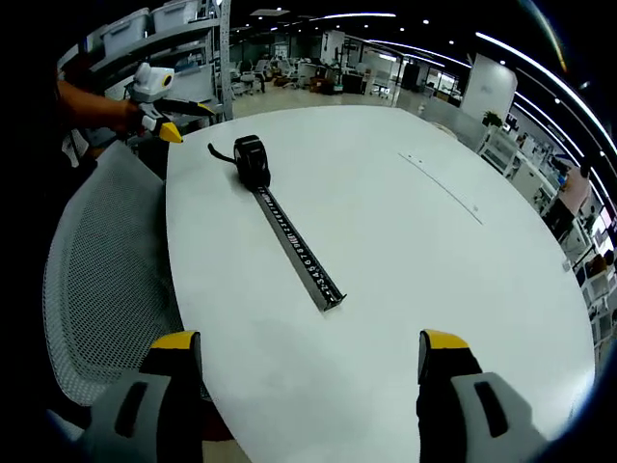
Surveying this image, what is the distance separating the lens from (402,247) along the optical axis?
29.5 centimetres

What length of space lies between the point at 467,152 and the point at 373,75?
5.223m

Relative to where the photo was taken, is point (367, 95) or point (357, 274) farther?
point (367, 95)

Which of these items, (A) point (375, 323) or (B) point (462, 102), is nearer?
(A) point (375, 323)

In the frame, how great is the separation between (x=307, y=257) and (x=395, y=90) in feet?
20.183

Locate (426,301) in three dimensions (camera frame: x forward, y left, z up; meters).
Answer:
(0.240, -0.158, -0.087)

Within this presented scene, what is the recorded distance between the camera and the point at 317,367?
0.608ft

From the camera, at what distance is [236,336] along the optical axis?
0.650ft

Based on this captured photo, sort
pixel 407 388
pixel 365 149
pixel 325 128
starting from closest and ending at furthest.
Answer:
pixel 407 388 < pixel 365 149 < pixel 325 128

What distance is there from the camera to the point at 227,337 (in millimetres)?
196

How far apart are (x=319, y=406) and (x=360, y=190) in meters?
0.350

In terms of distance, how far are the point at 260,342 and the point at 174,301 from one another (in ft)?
0.491

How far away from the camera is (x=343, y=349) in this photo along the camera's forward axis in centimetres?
20.0

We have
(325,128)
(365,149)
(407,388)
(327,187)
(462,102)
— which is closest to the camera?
(407,388)

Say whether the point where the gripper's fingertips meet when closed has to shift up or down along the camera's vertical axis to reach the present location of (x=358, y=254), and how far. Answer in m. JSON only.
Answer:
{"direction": "up", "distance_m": 0.040}

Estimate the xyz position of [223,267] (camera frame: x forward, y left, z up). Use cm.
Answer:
(25.0, 11.7, -3.8)

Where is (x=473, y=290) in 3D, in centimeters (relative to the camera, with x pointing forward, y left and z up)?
(25.0, -26.7, -8.6)

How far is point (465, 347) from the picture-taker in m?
0.076

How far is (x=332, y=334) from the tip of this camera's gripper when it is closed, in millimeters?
98

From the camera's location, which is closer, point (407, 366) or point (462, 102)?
point (407, 366)

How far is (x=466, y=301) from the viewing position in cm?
23.9

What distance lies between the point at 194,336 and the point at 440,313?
284mm

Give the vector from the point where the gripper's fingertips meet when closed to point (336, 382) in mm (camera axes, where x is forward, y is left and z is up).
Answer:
(51, -22, -91)

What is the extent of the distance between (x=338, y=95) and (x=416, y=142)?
450.9 centimetres

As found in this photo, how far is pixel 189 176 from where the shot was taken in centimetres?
37.3

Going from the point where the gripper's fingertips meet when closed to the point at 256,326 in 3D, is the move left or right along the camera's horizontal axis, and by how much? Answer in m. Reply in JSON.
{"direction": "left", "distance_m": 0.066}

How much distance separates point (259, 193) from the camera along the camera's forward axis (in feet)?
1.086
